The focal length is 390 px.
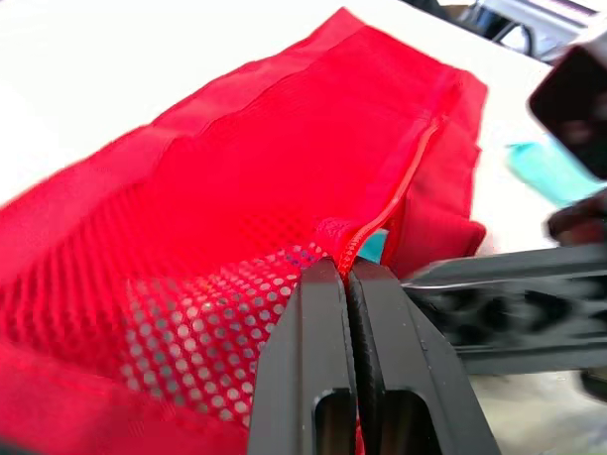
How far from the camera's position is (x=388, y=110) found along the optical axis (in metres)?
0.249

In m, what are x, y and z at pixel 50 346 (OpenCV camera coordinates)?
(-0.059, 0.028, 0.089)

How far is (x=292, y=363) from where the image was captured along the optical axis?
0.061m

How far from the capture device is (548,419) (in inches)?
5.76

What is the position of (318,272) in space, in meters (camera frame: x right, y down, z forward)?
(0.003, 0.010, 0.085)

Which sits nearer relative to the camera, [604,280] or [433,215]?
[604,280]

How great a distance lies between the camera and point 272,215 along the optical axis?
5.93 inches

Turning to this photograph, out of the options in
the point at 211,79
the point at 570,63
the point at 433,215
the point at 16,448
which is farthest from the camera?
the point at 211,79

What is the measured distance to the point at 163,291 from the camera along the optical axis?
0.368ft

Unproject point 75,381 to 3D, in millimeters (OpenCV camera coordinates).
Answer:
(-51, 35, 87)

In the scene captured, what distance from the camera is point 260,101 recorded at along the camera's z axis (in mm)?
214

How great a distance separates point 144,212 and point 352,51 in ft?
0.709

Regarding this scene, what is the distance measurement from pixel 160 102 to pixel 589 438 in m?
0.258

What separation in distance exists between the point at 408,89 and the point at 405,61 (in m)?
0.040

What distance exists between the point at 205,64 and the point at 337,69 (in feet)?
0.304

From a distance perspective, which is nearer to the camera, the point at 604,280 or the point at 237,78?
the point at 604,280

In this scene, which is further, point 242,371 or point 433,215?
point 433,215

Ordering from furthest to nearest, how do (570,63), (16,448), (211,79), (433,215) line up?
(211,79)
(433,215)
(570,63)
(16,448)

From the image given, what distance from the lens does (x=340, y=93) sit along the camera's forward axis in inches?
9.54

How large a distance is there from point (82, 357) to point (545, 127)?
15.8 centimetres

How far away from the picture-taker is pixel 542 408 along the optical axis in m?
0.149

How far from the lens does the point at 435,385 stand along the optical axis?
0.193 ft

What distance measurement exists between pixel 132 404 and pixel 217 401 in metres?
0.020
